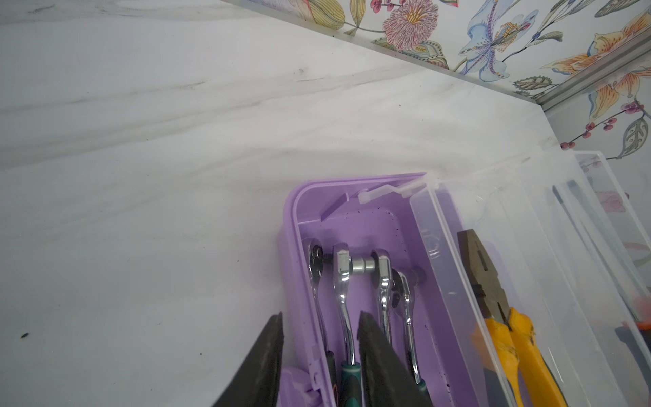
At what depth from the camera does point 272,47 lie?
28.5 cm

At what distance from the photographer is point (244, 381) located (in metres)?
0.061

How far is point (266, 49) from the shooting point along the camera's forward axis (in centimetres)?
28.1

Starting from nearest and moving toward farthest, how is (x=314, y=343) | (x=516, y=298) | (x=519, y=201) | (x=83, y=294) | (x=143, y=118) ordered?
(x=314, y=343)
(x=83, y=294)
(x=143, y=118)
(x=516, y=298)
(x=519, y=201)

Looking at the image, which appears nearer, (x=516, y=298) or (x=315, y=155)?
(x=315, y=155)

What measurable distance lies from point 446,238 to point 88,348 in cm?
24.0

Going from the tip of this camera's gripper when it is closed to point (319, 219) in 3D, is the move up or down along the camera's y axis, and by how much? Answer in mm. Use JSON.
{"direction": "up", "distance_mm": 31}

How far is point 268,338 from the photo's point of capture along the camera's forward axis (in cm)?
7.7

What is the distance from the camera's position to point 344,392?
0.171 meters

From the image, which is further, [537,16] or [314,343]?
[537,16]

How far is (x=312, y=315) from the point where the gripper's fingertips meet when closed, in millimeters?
42

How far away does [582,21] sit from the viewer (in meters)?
0.408

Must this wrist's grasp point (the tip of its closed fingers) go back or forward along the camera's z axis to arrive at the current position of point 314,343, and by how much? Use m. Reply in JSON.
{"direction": "forward", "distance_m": 0.035}

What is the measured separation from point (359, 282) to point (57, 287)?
0.220 metres

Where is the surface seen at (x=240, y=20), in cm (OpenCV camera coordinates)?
(-10.1, -20.5, 28.1)

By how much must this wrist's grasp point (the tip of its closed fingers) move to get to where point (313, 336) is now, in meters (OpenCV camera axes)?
(-0.004, 0.023, 0.036)

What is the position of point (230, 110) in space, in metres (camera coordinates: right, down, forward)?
(-0.095, -0.084, 0.234)

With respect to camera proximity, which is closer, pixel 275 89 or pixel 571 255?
pixel 275 89

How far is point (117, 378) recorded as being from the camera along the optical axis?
143 mm

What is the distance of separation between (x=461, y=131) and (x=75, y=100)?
1.561ft

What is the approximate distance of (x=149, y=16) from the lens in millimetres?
237

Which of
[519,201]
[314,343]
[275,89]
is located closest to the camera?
[314,343]

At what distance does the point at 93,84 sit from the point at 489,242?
18.30 inches

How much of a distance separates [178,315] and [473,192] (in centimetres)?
37.8

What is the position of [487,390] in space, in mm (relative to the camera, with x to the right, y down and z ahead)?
(106, 115, 145)

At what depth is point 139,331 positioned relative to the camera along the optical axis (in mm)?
154

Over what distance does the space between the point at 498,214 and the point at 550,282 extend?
0.380ft
